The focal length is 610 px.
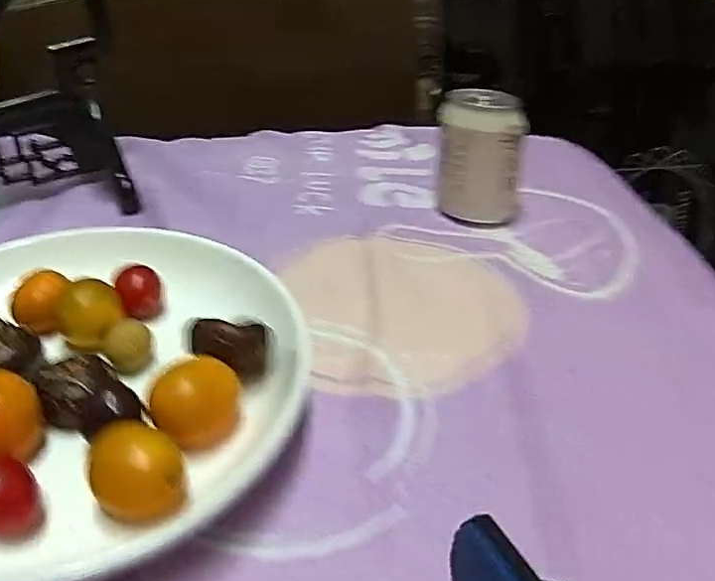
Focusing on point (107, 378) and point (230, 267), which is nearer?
point (107, 378)

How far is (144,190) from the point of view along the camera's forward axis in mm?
489

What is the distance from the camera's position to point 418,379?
29.5 centimetres

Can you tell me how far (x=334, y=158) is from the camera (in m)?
0.550

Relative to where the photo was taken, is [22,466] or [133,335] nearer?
[22,466]

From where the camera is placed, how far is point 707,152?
42.86 inches

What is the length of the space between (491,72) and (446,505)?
95.1 cm

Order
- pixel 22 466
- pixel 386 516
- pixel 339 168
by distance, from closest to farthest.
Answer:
pixel 22 466
pixel 386 516
pixel 339 168

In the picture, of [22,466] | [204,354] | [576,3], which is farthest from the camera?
[576,3]

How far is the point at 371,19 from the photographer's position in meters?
1.054

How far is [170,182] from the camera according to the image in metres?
0.502

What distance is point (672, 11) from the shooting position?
0.961 m

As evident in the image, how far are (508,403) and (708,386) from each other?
0.121 meters

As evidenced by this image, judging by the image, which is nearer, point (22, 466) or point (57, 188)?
point (22, 466)

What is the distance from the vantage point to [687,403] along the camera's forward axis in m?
0.279

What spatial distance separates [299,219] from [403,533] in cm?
27.2

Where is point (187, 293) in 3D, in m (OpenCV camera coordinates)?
(-0.095, 0.001, 0.332)

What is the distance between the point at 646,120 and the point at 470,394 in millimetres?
1014

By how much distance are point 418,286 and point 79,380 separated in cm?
20.2

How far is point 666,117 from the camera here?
3.486ft

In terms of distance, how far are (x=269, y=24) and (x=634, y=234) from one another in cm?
84.0

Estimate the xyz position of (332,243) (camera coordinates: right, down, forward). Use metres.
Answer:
(-0.017, -0.031, 0.411)

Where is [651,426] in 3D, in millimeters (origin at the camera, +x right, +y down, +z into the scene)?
(146, 60, 266)
